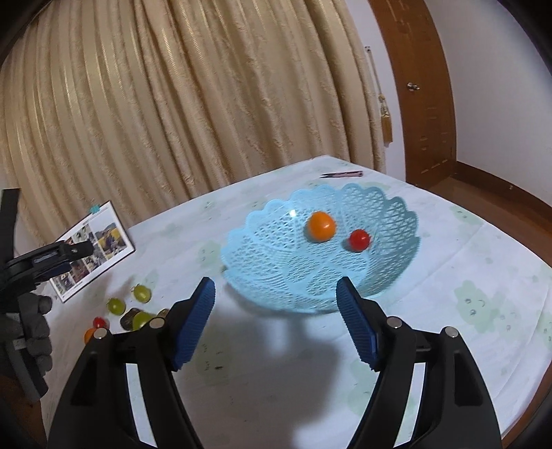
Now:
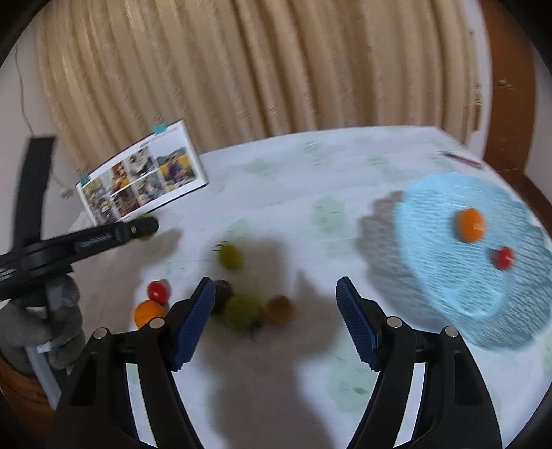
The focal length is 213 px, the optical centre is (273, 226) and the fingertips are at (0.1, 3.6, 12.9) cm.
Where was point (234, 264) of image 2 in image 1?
[144, 298]
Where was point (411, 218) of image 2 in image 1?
[259, 238]
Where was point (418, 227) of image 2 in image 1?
[267, 244]
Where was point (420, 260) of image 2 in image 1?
[268, 269]
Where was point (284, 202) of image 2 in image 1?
[182, 252]
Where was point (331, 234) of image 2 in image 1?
[207, 267]
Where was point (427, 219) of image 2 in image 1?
[276, 235]
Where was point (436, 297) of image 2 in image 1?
[282, 293]
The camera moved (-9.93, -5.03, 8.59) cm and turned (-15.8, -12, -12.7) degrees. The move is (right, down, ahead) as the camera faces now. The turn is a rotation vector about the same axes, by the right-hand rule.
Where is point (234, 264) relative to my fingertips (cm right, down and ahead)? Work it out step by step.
Same point in image 1: (144, 298)
Lens distortion: too large to triangulate
Depth by eye ≈ 21.9 cm
Right of the camera ≈ -4.1 cm
Down from the camera ≈ 4.1 cm
From the fingertips = (right, down, depth) − fingertips = (-4.1, 4.1, 21.9) − (0.1, 3.6, 12.9) = (-4.2, 0.5, 9.0) cm
Is that point where the fingertips would close? no
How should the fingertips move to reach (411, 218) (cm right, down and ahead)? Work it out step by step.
Same point in image 1: (259, 238)
Lens distortion: too large to triangulate
Depth by eye ≈ 17.3 cm
Right of the camera ≈ 13.3 cm
Down from the camera ≈ -0.8 cm
From the fingertips = (right, down, depth) − fingertips = (13.3, -0.8, 17.3) − (0.1, 3.6, 12.9) = (13.2, -4.4, 4.4) cm
Is that point where the fingertips would close? no
